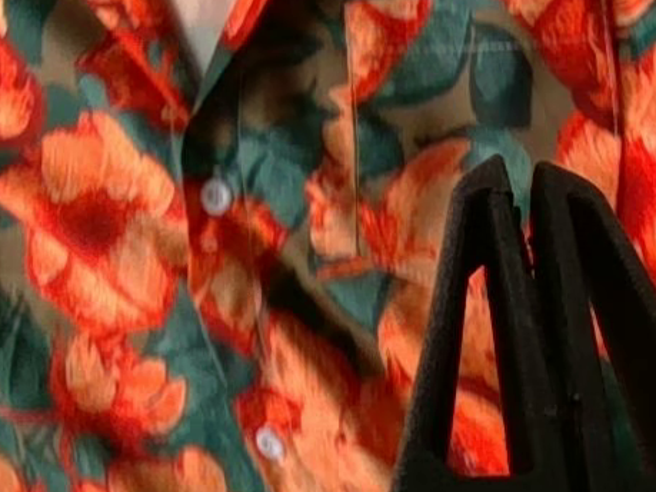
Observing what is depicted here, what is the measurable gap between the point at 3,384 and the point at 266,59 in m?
0.187

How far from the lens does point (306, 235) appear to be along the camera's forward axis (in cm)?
34.0

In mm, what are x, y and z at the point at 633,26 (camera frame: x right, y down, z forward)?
(99, -71, 284)

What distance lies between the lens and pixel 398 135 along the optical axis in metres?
0.327

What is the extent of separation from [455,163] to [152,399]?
0.550 feet

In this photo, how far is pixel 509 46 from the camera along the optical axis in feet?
0.984

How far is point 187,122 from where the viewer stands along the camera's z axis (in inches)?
13.68

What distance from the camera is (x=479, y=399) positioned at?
30.1cm

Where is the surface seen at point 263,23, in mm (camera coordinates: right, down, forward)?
(-23, -83, 345)

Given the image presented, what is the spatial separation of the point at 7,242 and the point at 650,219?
0.281 m

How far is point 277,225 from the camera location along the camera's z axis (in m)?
0.346

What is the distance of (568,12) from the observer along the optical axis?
0.290m

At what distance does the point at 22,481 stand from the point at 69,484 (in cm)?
2.7

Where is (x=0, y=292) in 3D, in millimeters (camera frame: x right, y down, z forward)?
(-141, 20, 424)

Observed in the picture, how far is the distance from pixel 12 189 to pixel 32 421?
9.9cm

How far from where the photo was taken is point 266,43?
345 millimetres

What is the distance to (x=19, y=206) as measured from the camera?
404 mm

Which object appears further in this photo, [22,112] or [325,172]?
[22,112]

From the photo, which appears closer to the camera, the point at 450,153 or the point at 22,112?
the point at 450,153

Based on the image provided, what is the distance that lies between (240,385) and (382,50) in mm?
136
